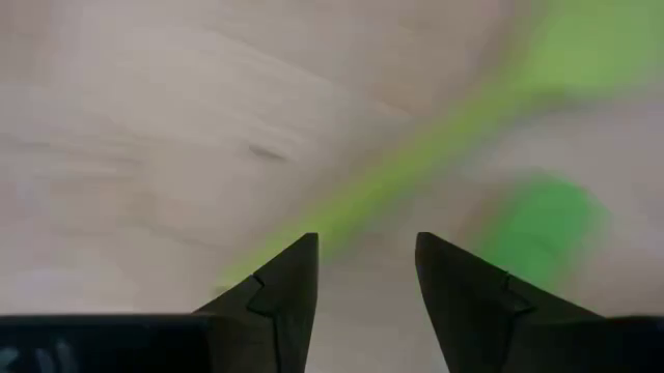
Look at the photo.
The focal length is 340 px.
The end effector points straight at the green spatula at 588,51 after shifting eighty-three millimetres right and sixty millimetres up.
Measured from the camera, the green spatula at 588,51 is one hundred twenty-two millimetres away.
